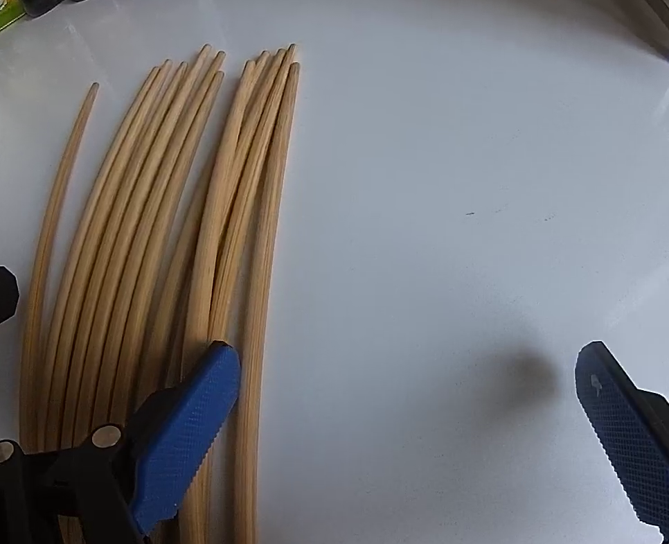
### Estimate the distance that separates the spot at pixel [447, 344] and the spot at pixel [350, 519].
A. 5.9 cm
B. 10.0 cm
A

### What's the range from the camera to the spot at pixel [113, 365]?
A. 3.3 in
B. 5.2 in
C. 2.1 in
B

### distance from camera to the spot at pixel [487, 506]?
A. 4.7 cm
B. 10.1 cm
B

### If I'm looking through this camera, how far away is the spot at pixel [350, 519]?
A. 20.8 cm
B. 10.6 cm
B

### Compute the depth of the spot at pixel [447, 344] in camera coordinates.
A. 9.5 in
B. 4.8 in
B

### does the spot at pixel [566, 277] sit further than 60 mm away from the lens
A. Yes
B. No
A

